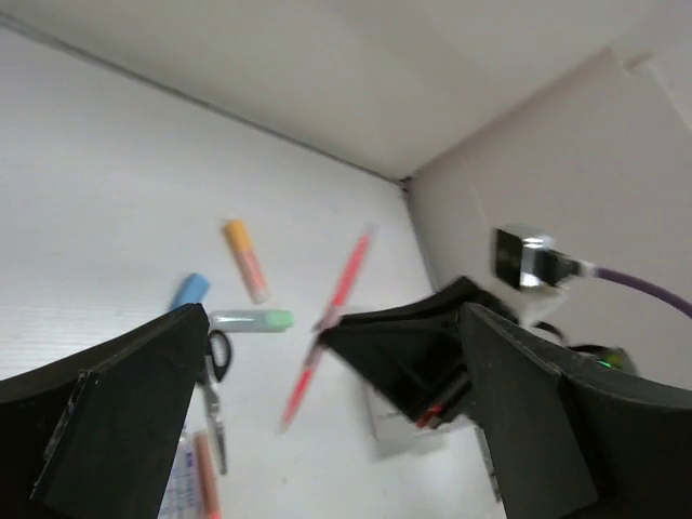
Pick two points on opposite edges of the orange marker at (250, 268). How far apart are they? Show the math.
True span ≈ 11.8 cm
Edge pixels: (232, 220), (263, 302)
Apparent span = √((263 − 232)² + (302 − 220)²) = 88 px
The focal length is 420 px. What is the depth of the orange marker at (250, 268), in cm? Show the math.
Depth = focal length × true span ÷ apparent span = 420 × 11.8 ÷ 88 = 56.3 cm
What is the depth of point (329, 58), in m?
0.632
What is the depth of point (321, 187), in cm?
77.5
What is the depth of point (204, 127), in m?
0.622
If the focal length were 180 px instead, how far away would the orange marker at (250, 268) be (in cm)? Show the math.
Depth = focal length × true span ÷ apparent span = 180 × 11.8 ÷ 88 = 24.1 cm
